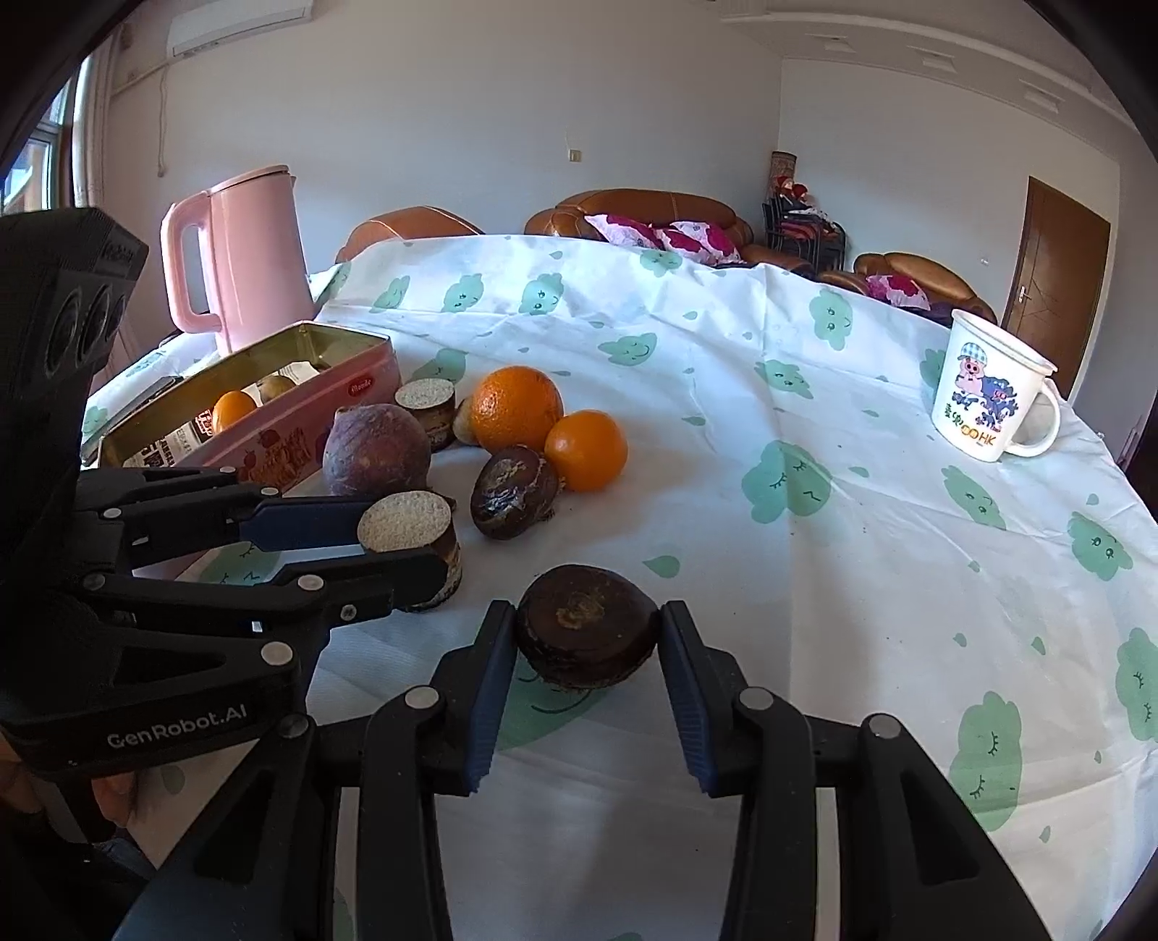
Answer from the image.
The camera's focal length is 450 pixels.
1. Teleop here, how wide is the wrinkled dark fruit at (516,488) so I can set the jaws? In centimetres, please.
3.6
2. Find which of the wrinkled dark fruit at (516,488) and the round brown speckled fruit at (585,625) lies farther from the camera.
wrinkled dark fruit
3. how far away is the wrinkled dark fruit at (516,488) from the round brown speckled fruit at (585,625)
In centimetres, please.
7.1
